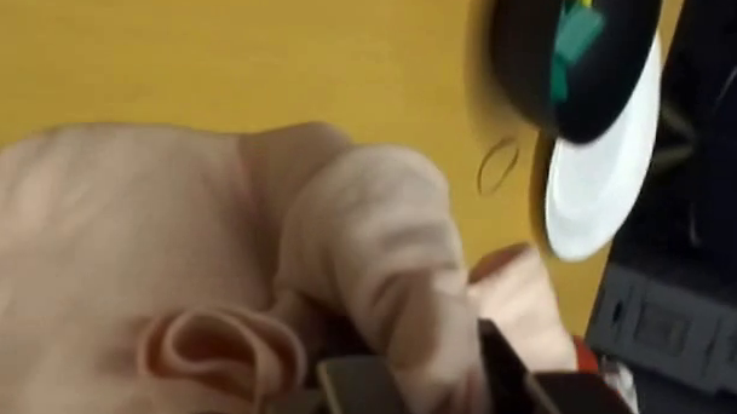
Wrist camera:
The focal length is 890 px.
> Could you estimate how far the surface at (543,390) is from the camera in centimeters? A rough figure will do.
It's roughly 14 cm from the lens.
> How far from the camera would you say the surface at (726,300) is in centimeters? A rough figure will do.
Roughly 226 cm.
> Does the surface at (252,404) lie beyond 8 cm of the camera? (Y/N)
Y
